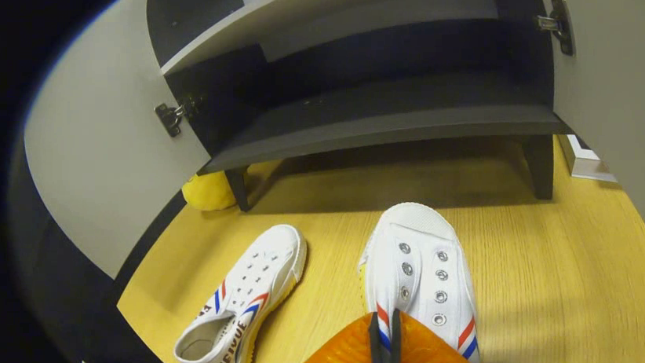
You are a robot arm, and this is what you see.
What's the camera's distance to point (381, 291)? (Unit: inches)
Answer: 4.8 in.
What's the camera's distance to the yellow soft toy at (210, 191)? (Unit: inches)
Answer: 16.6 in.
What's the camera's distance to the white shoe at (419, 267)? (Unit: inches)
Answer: 5.3 in.
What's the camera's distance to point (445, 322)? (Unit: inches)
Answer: 4.2 in.
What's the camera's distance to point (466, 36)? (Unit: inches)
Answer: 11.9 in.
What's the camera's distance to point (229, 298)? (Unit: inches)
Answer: 8.6 in.
